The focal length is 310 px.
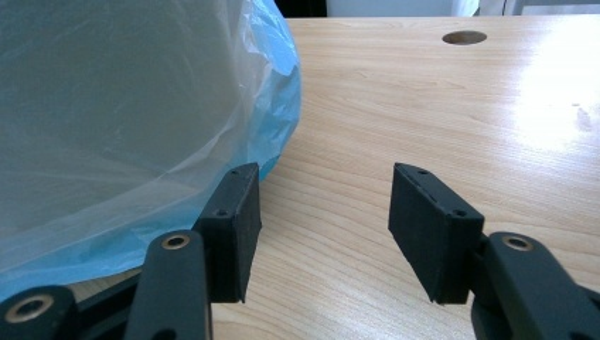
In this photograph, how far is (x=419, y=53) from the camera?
363mm

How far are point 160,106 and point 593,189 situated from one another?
231mm

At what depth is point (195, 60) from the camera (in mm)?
118

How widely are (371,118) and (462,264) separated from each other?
0.212 meters

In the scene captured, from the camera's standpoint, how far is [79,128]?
0.376 feet

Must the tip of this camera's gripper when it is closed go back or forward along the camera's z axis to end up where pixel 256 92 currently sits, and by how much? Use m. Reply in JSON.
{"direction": "forward", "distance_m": 0.035}

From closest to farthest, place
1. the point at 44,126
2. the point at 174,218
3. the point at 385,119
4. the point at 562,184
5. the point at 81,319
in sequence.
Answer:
1. the point at 81,319
2. the point at 44,126
3. the point at 174,218
4. the point at 562,184
5. the point at 385,119

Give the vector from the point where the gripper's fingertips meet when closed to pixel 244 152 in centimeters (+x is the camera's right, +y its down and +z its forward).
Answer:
(-3.5, -1.5, 3.4)

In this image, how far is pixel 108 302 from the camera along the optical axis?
0.204 ft

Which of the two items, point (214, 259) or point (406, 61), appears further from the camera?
point (406, 61)

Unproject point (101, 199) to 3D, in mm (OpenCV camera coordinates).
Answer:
(-88, 13, 135)

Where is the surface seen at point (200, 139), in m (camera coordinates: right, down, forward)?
(-0.044, -0.013, 0.136)

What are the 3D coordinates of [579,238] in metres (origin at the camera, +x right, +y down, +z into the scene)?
(0.141, 0.035, 0.154)

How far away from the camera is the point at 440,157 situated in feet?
0.711

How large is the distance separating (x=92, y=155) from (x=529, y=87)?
1.073 feet

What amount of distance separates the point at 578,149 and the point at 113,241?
0.279m

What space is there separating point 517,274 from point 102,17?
5.05 inches

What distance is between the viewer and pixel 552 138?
0.213 m

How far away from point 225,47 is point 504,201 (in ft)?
0.567

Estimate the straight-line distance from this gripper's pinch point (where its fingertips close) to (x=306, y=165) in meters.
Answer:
0.127

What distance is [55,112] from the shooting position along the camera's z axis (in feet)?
0.354

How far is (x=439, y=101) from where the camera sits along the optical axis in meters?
0.274

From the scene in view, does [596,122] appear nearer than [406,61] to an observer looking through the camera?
Yes

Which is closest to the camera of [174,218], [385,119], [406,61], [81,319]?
[81,319]

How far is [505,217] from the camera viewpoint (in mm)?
170

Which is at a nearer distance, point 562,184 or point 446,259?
point 446,259

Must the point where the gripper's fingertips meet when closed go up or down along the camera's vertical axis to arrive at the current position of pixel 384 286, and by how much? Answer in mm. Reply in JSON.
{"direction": "down", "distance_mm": 52}
